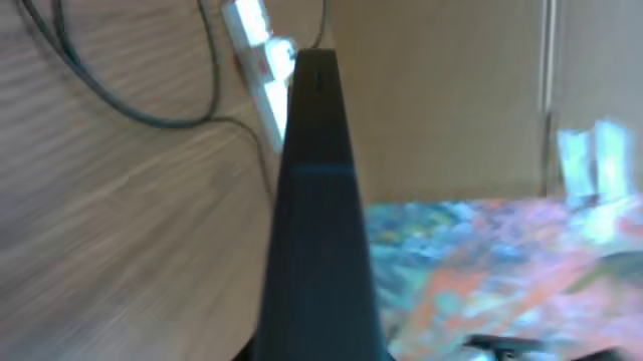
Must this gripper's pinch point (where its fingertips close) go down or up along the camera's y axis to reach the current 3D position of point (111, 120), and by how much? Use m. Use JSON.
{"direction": "up", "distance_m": 0.082}

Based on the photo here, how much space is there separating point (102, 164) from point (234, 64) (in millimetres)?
218

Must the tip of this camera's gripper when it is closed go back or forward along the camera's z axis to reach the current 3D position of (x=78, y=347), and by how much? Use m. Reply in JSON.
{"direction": "back", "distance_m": 0.032}

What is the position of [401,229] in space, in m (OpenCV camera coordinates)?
(0.239, 0.145, 0.986)

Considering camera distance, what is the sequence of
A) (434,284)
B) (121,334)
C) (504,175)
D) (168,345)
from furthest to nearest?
(434,284) > (504,175) > (168,345) > (121,334)

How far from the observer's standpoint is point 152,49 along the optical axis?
0.987 feet

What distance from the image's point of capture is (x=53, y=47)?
0.744 ft

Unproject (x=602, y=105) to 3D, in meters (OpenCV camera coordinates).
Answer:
(0.585, -0.158, 0.674)

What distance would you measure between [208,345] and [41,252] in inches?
7.36

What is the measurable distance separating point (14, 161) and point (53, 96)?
5.2 cm

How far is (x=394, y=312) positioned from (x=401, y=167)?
0.572 metres

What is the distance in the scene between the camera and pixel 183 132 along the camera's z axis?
0.328 m

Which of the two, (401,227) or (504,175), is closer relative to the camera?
(504,175)

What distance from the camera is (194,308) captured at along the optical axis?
1.057 feet

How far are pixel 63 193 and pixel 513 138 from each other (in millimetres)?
830

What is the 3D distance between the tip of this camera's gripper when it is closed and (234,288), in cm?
31.5

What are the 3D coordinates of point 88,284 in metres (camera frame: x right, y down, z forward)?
(-0.170, 0.075, 0.235)

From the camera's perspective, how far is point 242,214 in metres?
0.404

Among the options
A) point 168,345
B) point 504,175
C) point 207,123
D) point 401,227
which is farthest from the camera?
point 401,227

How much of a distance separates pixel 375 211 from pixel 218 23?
0.712 meters

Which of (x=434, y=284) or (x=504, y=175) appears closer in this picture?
(x=504, y=175)

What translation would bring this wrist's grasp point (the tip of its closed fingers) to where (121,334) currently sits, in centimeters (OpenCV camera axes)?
(-4.6, 0.2, -1.9)

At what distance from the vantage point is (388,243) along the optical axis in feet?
3.357

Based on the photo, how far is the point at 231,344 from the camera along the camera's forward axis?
0.366 metres

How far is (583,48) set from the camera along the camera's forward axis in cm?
63.9

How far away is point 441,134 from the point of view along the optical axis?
80.4 centimetres

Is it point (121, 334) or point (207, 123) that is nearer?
point (121, 334)
